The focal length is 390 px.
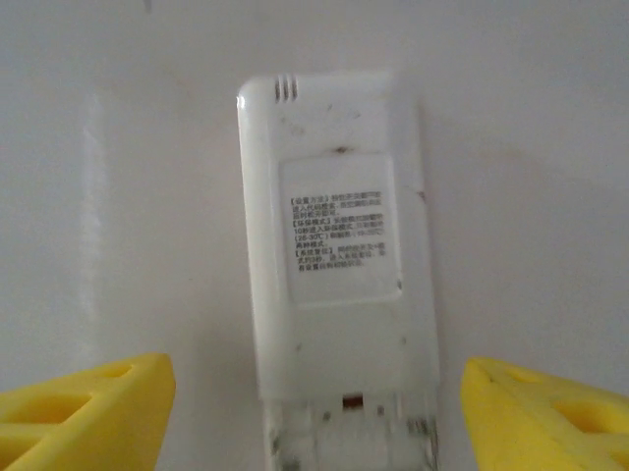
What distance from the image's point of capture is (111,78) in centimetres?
12.4

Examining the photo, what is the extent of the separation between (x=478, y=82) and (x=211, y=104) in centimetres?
9.1

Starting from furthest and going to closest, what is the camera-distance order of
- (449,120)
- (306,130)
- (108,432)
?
(449,120) → (306,130) → (108,432)

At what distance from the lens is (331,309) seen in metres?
0.110

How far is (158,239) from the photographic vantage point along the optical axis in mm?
125

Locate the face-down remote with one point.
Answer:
(339,285)

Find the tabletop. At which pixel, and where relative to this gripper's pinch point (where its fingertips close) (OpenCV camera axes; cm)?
(531, 147), offset (7.5, -6.4, 3.9)

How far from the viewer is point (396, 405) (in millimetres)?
114

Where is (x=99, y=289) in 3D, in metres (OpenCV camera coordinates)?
(-0.068, 0.018, 0.123)

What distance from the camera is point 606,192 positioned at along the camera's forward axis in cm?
13.5

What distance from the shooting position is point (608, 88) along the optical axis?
0.444 ft

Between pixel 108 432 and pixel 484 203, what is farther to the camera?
pixel 484 203

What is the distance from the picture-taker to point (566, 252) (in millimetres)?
134

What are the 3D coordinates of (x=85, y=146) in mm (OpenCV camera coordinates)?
(-73, -29, 124)

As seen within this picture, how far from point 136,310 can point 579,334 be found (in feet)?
0.495

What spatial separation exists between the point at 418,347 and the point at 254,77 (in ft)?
0.330

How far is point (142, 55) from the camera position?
0.410 ft

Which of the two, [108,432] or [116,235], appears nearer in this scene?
[108,432]

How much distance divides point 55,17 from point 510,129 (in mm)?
155
